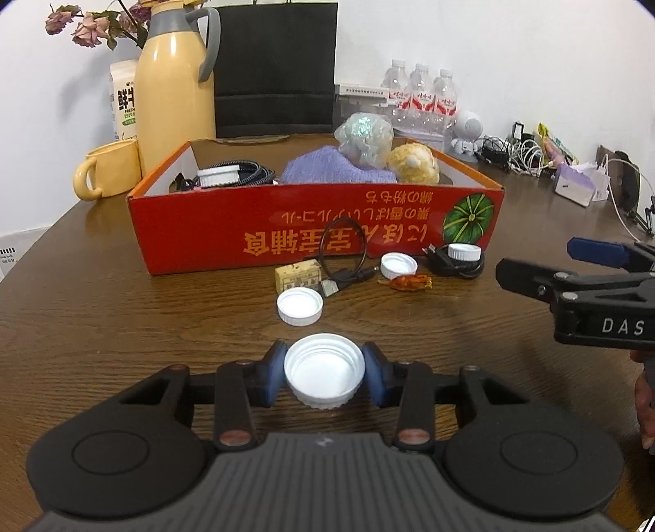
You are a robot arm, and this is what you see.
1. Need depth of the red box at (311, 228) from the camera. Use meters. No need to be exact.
0.23
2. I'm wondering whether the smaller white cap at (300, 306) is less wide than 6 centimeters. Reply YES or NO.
YES
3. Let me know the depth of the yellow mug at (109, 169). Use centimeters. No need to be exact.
37
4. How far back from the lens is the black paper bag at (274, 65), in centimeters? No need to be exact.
48
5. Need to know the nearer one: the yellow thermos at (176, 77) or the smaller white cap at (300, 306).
smaller white cap
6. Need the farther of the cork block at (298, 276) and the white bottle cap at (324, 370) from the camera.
cork block
